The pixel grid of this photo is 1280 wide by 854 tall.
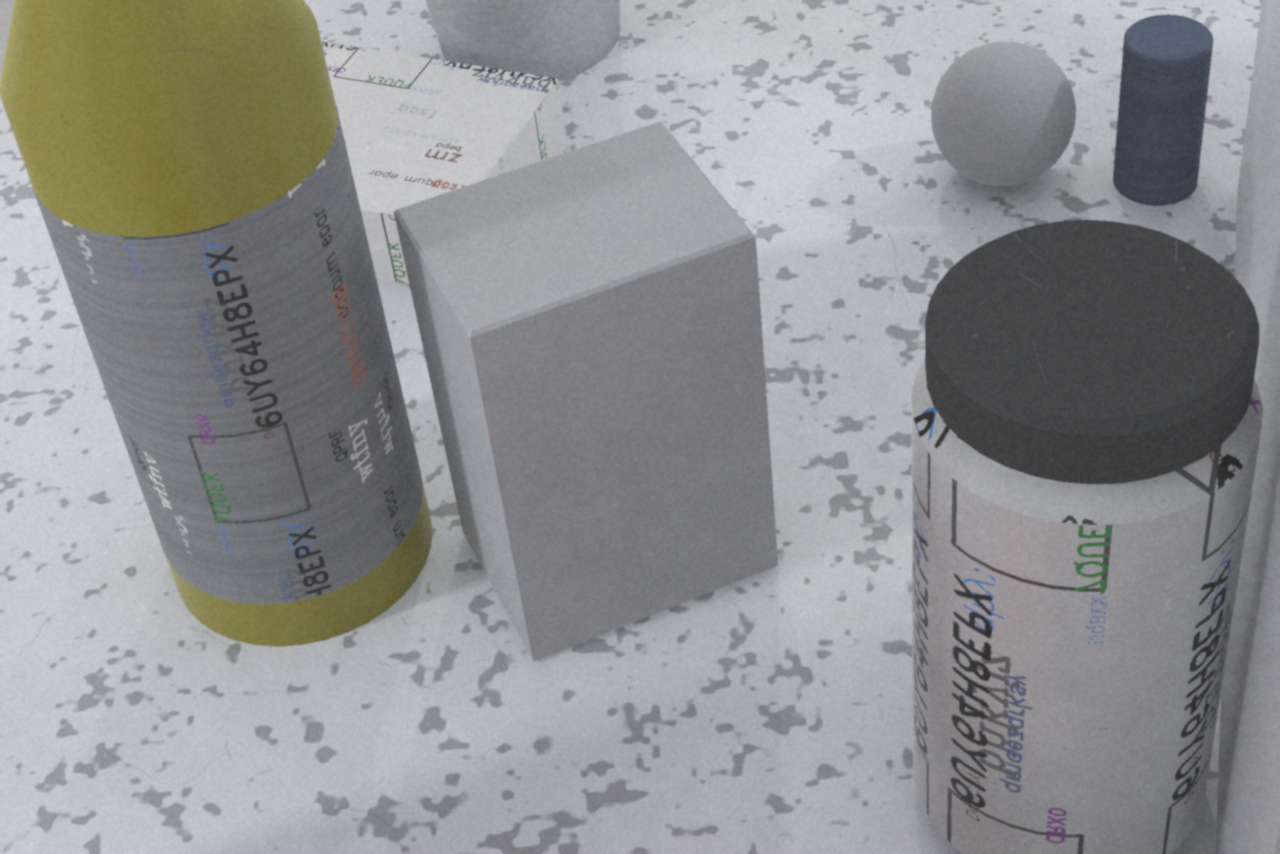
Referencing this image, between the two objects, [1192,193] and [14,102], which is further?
[1192,193]

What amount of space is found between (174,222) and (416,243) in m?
0.052

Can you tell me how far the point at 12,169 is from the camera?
2.105 ft

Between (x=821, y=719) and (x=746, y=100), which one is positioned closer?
(x=821, y=719)

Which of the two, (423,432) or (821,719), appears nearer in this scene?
(821,719)

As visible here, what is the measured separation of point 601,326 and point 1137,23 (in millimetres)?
214

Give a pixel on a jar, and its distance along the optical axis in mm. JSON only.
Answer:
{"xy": [1077, 536], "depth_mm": 346}

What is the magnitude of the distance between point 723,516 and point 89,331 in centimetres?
14.4

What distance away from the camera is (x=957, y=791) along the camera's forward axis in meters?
0.411

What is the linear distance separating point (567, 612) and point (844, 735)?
2.67 inches

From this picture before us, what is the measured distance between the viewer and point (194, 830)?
452mm

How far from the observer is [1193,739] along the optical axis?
39.6cm

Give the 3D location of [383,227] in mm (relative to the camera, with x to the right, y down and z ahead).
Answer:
(-70, -54, 570)

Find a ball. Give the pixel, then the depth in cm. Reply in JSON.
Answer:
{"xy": [1003, 113], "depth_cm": 56.2}

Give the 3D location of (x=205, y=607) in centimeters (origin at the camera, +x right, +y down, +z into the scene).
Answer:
(-10.1, 4.2, 48.8)

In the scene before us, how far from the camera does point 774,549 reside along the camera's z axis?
1.600ft

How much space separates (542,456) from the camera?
43.8cm

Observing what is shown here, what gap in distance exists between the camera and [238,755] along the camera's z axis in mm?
466

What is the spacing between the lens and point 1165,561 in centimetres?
35.2
